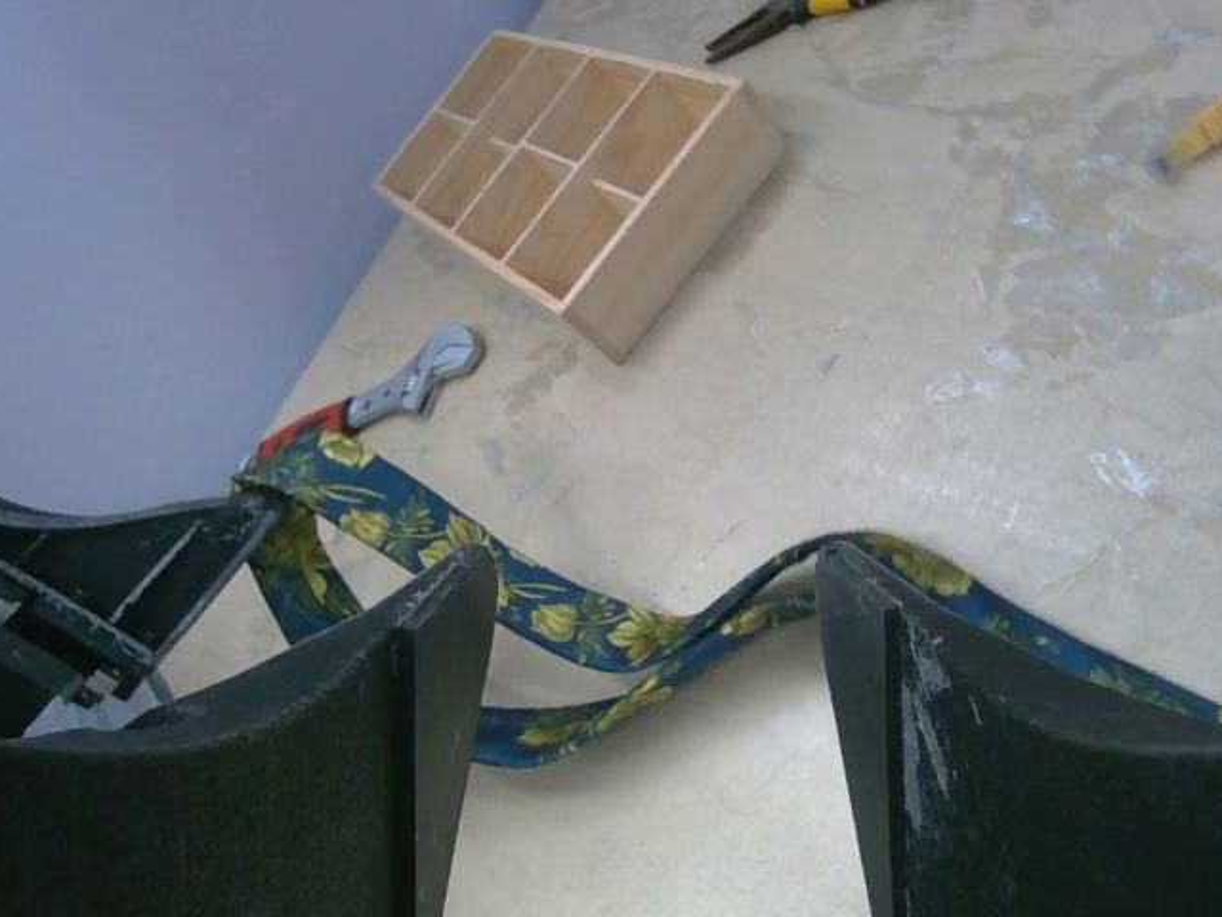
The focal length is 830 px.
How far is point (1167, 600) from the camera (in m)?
0.273
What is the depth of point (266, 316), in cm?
70.0
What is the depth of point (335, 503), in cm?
32.2
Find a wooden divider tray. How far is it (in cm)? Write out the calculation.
Location: (583, 163)
Edges: (498, 275), (658, 63)
Span in pixels = √((658 - 498)² + (275 - 63)²) = 266 px
Actual span ≈ 15.7 cm
Depth = focal length × actual span / span in pixels = 830 × 15.7 / 266 = 49.0 cm
